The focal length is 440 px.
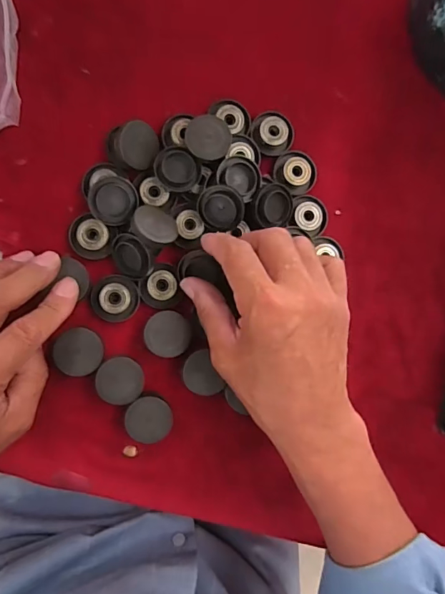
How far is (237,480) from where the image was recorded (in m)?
0.325

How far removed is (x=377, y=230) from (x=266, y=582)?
346 mm

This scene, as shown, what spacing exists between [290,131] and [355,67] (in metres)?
0.079

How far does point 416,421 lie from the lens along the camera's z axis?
0.351 metres

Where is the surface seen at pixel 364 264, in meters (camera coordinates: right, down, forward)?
(0.112, -0.026, 0.348)

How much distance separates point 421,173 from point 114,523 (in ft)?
1.267

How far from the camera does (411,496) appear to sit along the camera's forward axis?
0.339 metres

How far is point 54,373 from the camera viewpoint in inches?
11.78

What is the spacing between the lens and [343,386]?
273mm

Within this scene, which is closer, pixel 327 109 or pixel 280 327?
pixel 280 327

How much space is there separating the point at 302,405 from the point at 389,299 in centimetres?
14.5

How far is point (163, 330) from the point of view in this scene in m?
0.307

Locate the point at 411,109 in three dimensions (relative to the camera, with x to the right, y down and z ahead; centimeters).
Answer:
(15.2, -15.1, 35.5)

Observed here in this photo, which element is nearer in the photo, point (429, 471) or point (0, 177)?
point (0, 177)

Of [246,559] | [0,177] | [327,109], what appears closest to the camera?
[0,177]

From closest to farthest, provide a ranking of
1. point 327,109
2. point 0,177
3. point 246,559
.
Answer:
point 0,177 < point 327,109 < point 246,559

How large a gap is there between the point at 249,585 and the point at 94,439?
22.9cm

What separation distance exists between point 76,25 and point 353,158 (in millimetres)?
227

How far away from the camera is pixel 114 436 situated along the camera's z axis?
0.318 metres

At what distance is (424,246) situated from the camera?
35.4cm

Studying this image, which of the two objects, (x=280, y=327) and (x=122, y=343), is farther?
(x=122, y=343)

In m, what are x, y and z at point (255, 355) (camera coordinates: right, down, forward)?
(0.019, 0.033, 0.249)

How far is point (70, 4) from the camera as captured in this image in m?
0.317
